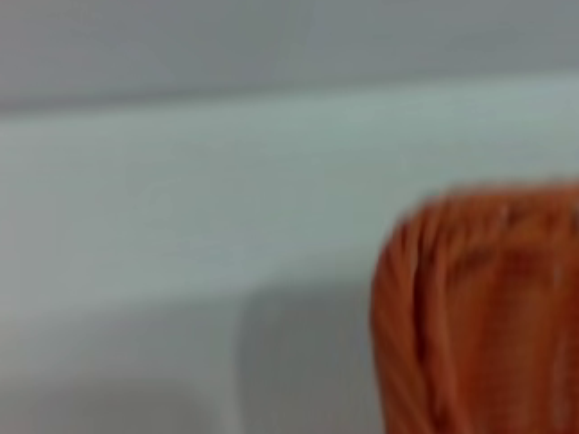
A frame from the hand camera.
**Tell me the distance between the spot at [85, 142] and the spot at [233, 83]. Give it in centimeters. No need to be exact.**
roughly 5 centimetres

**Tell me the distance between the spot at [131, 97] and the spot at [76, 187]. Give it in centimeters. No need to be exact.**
roughly 3 centimetres

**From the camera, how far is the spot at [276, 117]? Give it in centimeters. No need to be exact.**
roughly 38 centimetres

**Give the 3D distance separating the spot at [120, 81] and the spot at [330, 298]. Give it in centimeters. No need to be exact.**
roughly 10 centimetres

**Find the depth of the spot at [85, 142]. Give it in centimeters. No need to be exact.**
roughly 36 centimetres

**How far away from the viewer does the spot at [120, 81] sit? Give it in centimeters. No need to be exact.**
roughly 35 centimetres

